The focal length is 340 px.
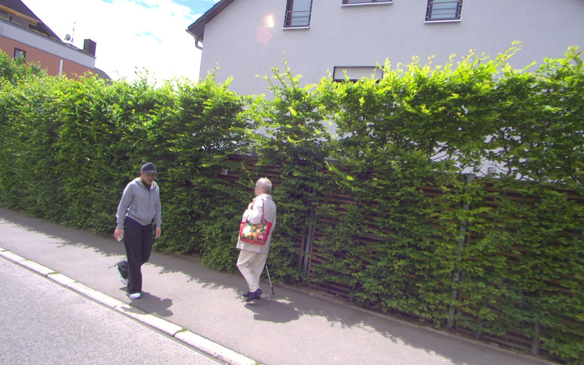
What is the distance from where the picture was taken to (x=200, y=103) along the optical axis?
623cm

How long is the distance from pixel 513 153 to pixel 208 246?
481 cm

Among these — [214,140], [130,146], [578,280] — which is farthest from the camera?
[130,146]

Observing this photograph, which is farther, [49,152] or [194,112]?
[49,152]

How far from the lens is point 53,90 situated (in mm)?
8584

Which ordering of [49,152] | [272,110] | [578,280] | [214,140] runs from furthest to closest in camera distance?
[49,152], [214,140], [272,110], [578,280]

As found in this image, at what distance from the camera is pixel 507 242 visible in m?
3.65

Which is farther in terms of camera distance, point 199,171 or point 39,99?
point 39,99

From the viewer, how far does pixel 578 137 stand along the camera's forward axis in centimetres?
340

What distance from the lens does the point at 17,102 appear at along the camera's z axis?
919cm

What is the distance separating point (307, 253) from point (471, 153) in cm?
259

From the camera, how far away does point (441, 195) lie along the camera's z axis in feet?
14.3

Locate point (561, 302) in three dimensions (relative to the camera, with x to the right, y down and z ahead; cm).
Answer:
(280, 120, 345)

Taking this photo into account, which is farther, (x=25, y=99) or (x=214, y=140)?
(x=25, y=99)

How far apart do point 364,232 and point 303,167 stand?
130cm

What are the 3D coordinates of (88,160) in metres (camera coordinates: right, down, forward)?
(-4.26, -0.43, 7.36)

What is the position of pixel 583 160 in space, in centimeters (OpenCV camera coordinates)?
(307, -23, 357)

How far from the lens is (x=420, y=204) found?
14.7 ft

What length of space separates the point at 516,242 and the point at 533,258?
12.6 inches

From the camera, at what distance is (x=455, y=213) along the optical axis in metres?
3.98

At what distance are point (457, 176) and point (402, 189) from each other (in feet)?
2.07

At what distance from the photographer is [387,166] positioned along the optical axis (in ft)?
14.2

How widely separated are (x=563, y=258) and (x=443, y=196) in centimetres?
138
